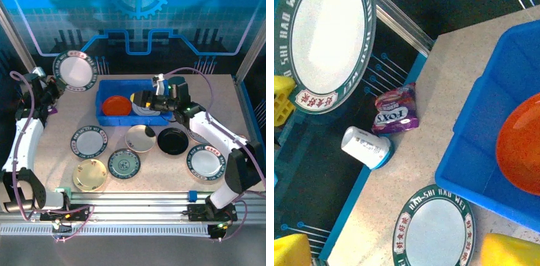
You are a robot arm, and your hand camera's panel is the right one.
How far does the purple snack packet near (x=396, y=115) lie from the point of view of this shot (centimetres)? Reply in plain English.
The camera is separated from the purple snack packet near (x=396, y=115) by 62.0 centimetres.

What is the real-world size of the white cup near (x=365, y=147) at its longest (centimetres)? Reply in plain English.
The estimate for the length of the white cup near (x=365, y=147) is 12.7 centimetres.

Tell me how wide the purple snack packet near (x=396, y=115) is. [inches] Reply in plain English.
The purple snack packet near (x=396, y=115) measures 3.9 inches across.

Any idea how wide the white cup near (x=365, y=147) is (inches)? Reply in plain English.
For the white cup near (x=365, y=147), the width is 2.8 inches.

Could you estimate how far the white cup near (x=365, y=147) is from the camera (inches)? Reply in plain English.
The white cup near (x=365, y=147) sits 23.5 inches from the camera.

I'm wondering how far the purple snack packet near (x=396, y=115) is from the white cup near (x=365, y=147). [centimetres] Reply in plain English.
The Euclidean distance from the white cup near (x=365, y=147) to the purple snack packet near (x=396, y=115) measures 10.9 centimetres.

